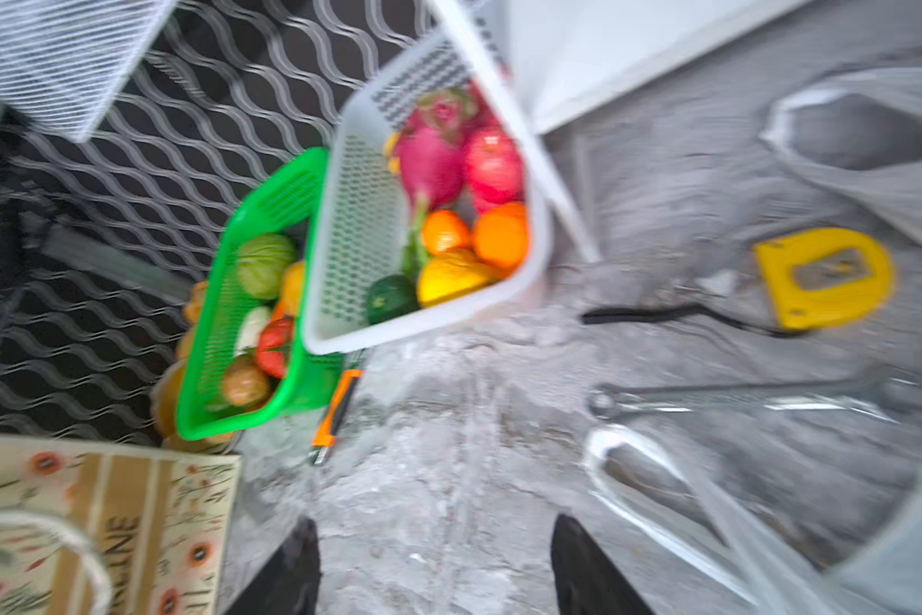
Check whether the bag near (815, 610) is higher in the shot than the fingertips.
No.
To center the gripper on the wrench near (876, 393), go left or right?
Right, that's it.
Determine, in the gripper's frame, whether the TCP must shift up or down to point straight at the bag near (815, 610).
To aim directly at the bag near (815, 610), the end effector must shift, in its own frame, down.
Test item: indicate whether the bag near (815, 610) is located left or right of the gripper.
Right.
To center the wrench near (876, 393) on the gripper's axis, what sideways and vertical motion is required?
It's 252 mm right and 45 mm down in the gripper's frame.
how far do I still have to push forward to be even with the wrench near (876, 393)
Estimated 112 mm.
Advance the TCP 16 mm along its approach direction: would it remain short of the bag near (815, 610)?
Yes.
